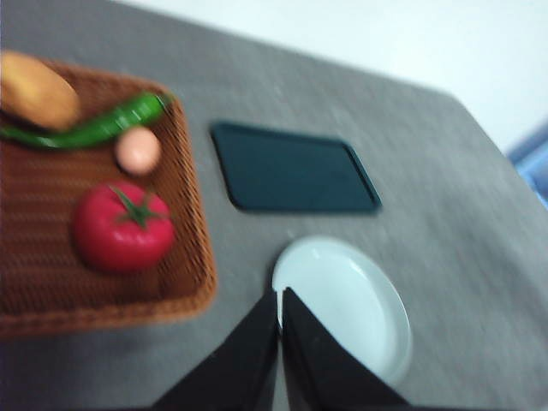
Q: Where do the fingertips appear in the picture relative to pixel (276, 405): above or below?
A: above
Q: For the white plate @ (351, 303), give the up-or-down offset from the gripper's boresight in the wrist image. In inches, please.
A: down by 8.3 inches
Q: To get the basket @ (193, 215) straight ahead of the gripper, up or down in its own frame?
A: down
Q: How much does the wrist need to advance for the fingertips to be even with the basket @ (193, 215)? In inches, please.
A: 9.4 inches
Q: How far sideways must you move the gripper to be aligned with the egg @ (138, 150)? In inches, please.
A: left by 5.9 inches
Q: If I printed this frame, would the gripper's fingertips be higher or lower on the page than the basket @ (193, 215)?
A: lower
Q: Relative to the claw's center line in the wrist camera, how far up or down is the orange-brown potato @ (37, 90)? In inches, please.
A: up by 1.8 inches
